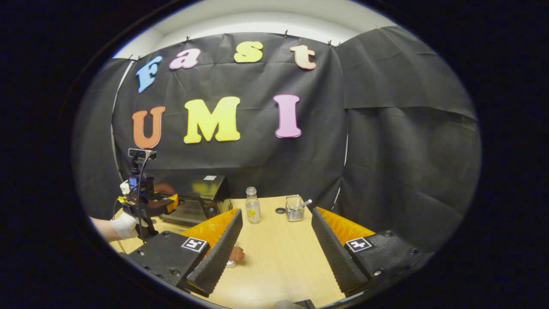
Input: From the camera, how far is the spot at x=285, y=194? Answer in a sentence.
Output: The spot at x=285, y=194 sits 0.904m from the camera.
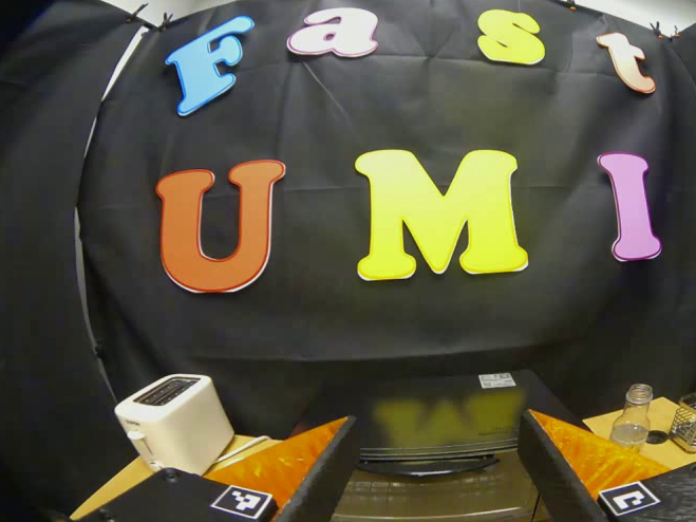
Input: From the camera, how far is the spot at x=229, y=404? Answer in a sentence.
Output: The spot at x=229, y=404 sits 0.633m from the camera.
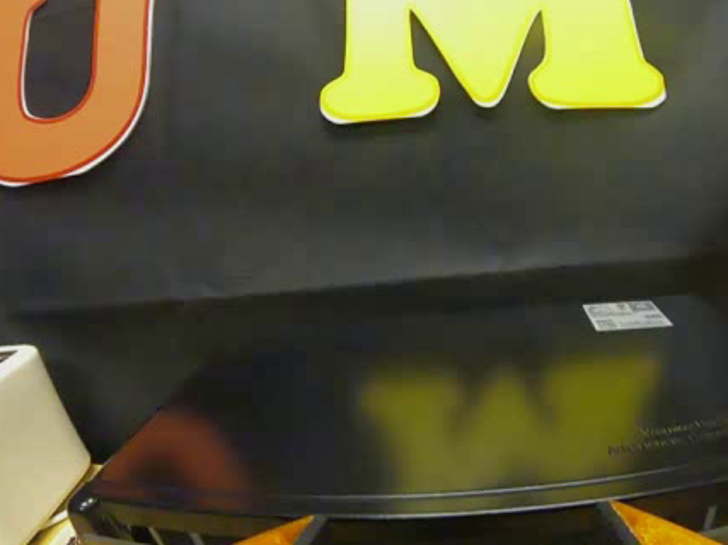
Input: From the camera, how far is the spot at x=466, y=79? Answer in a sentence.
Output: The spot at x=466, y=79 sits 0.469m from the camera.
